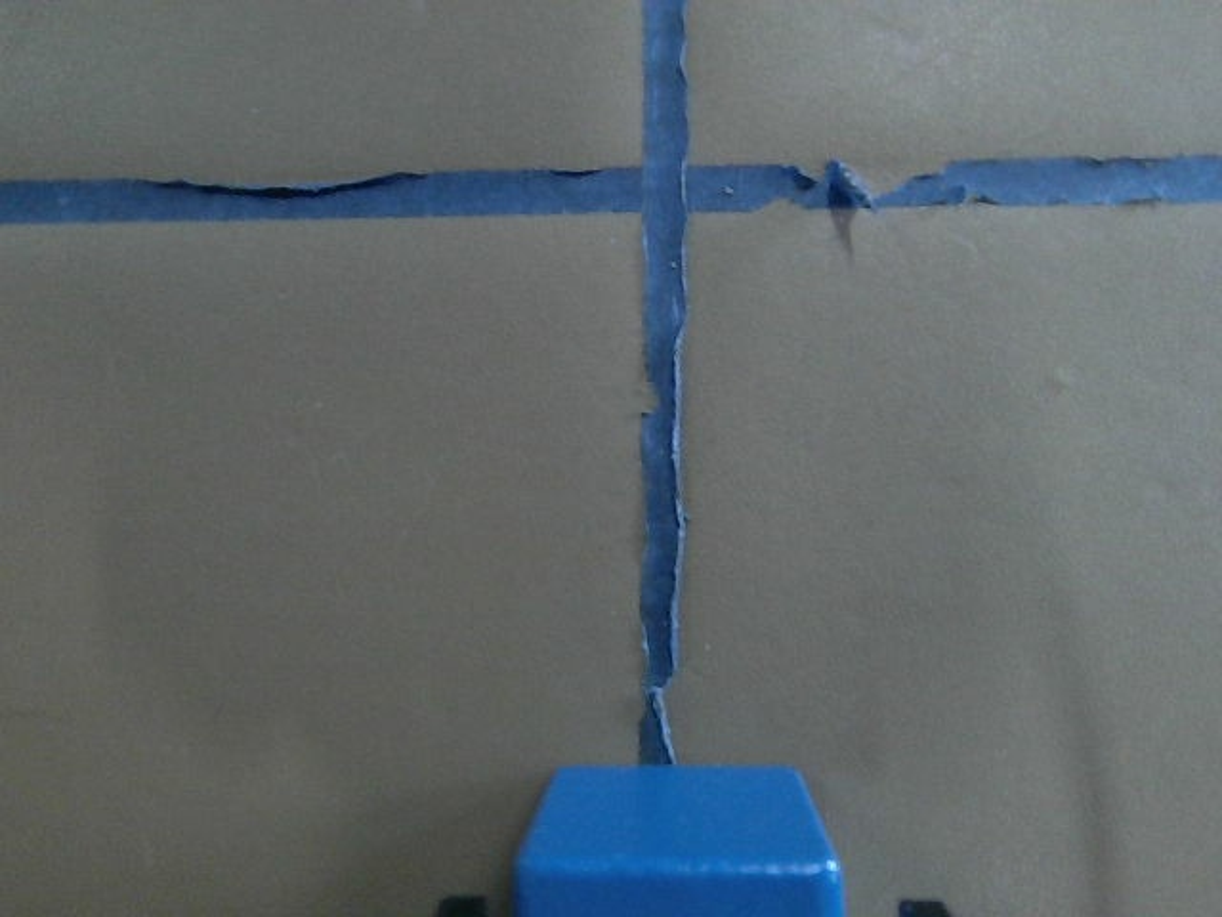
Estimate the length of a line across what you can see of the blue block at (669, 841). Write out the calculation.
Real span: about 4.8 cm
Edges: (526, 841), (827, 841)
Apparent span = 827 - 526 = 301 px
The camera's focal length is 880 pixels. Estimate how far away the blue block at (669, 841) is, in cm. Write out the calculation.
Depth = focal length * real span / apparent span = 880 * 4.8 / 301 = 14.0 cm
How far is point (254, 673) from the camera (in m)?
0.189
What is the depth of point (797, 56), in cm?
18.7
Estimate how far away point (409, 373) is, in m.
0.190
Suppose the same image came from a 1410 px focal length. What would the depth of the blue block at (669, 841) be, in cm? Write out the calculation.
Depth = focal length * real span / apparent span = 1410 * 4.8 / 301 = 22.5 cm
